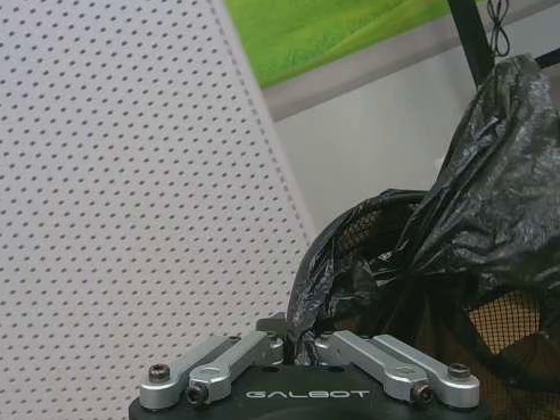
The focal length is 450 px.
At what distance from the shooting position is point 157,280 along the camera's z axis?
0.588 m

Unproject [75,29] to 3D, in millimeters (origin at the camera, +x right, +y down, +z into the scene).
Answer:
(-252, -223, 551)

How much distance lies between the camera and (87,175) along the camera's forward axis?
0.564 m

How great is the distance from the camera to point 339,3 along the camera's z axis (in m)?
1.143

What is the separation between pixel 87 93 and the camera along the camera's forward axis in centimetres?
55.8

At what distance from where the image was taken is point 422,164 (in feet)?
3.980

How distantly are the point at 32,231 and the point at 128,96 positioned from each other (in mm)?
210

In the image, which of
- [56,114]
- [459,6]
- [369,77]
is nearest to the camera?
[56,114]

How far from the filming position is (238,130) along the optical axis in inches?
23.47

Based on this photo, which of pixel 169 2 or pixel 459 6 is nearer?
pixel 169 2

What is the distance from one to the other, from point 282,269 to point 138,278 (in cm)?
19.3

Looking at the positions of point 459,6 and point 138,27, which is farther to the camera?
point 459,6

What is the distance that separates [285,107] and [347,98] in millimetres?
165

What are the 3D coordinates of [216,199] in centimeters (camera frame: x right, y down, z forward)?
(-8.5, -1.3, 59.6)

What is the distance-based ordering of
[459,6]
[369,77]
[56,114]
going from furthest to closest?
1. [369,77]
2. [459,6]
3. [56,114]

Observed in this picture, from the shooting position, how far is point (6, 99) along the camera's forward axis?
1.778 ft

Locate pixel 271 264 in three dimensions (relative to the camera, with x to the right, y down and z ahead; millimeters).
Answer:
(-13, 75, 615)

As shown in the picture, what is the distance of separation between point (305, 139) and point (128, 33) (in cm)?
64.6

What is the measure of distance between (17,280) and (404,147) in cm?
95.8

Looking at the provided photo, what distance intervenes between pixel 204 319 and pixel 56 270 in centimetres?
20.1

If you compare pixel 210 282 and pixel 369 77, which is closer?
pixel 210 282

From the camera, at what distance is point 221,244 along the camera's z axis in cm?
60.1

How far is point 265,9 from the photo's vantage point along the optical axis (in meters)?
1.113
